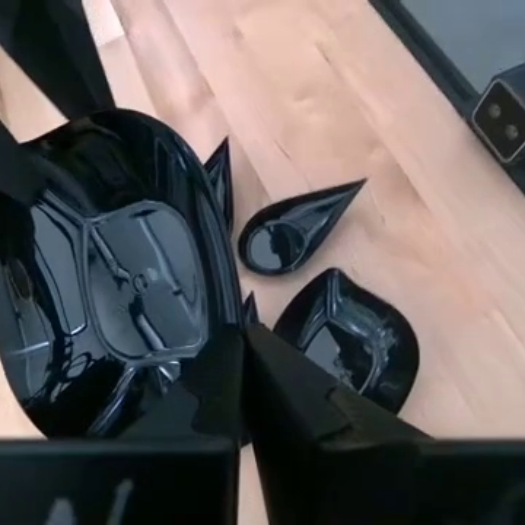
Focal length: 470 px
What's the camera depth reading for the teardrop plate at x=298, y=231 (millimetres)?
I'd say 324 millimetres.

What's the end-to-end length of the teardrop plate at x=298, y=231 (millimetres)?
Somewhere around 79 millimetres.

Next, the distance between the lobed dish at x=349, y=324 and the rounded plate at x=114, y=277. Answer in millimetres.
It comes to 192 millimetres.

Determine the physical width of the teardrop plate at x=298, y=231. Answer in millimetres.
Just about 40 millimetres.

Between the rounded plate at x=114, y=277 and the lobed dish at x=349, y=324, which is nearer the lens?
The rounded plate is nearer the lens.

